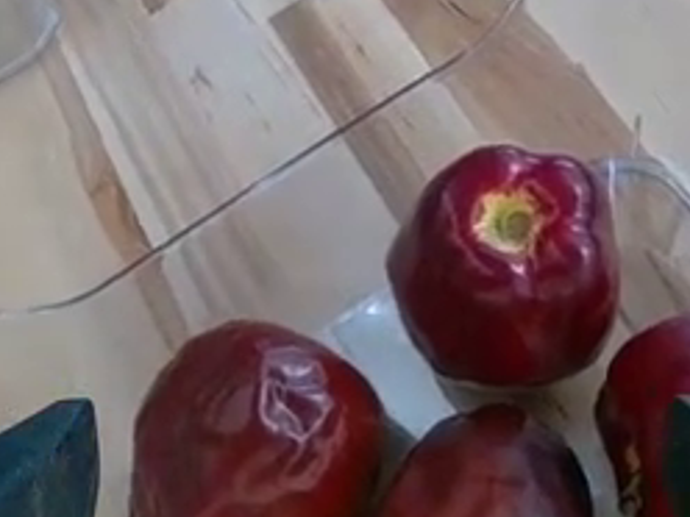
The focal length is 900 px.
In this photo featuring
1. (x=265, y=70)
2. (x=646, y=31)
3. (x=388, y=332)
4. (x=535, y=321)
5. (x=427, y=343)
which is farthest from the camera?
(x=265, y=70)

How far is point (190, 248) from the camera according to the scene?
0.356m

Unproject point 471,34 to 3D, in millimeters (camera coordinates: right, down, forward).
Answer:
(50, -89, 364)

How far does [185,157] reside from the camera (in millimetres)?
376

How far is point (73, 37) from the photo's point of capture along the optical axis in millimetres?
422

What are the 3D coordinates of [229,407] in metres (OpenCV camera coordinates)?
(-0.031, 0.040, 0.243)

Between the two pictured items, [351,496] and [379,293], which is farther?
[379,293]

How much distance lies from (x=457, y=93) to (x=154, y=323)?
5.81 inches

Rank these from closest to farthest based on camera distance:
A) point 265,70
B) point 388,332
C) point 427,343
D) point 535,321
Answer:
point 535,321
point 427,343
point 388,332
point 265,70

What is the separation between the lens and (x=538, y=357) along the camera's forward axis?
24.0 cm

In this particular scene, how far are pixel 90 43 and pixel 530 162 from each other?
0.833 ft

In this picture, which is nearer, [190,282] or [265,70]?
[190,282]

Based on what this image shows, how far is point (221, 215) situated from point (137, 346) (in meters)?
0.061

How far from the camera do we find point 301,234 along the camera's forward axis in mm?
347

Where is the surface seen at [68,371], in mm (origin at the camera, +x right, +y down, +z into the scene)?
(-108, 44, 348)

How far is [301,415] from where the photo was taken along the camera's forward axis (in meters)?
0.242

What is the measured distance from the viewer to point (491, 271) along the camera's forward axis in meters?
0.232

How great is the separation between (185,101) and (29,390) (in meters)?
0.137

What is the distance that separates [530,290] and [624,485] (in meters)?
0.056

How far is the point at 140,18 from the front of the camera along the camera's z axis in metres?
0.416

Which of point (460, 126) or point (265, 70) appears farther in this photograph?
point (265, 70)

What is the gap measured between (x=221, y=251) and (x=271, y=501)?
136 millimetres

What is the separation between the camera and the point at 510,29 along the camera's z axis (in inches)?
14.19
